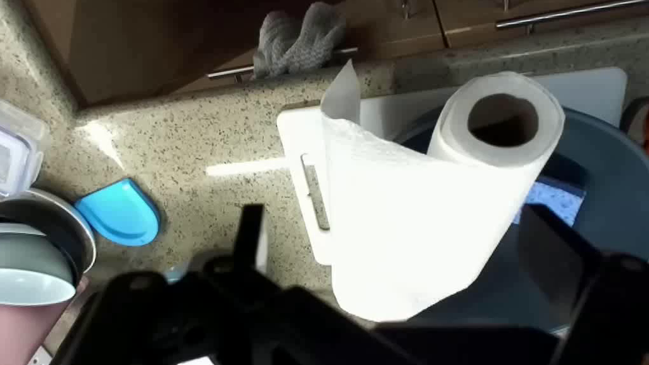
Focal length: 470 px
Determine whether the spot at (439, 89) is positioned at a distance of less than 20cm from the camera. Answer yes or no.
no

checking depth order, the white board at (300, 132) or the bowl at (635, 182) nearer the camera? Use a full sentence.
Of the bowl at (635, 182) and the white board at (300, 132), the one nearer the lens is the bowl.

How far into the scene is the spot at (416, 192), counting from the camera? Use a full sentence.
The z-distance from the camera to the spot at (416, 192) is 36.4cm.

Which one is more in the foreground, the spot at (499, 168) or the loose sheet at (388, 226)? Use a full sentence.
Comparing the spot at (499, 168) with the loose sheet at (388, 226), the nearer to the camera is the spot at (499, 168).

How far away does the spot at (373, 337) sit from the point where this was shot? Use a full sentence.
From the lens, the spot at (373, 337) is about 8.5cm away.

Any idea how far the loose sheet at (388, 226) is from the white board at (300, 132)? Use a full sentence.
The straight-line distance between the loose sheet at (388, 226) and the white board at (300, 132) is 18.4cm.

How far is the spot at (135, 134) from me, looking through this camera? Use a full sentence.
From the lens, the spot at (135, 134) is about 58.7cm away.

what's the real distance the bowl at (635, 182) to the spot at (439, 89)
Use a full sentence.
The 3D distance between the bowl at (635, 182) and the spot at (439, 89) comes to 19.8cm.

